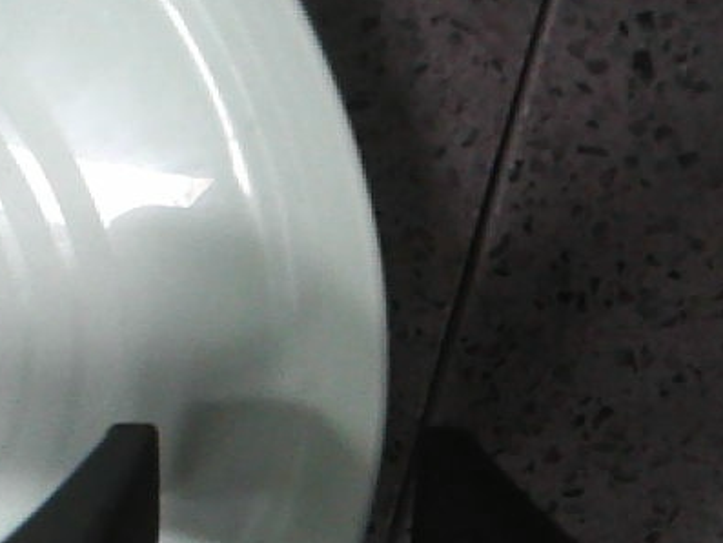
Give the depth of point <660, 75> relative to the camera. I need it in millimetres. Roughly 118 millimetres from the viewpoint.
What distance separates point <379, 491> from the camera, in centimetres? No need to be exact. Looks like 13 centimetres.
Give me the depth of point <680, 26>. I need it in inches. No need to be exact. 5 inches.
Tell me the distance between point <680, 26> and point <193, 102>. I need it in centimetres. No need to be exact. Roughly 6 centimetres in a straight line.
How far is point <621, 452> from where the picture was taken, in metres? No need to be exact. I'd say 0.13 metres.
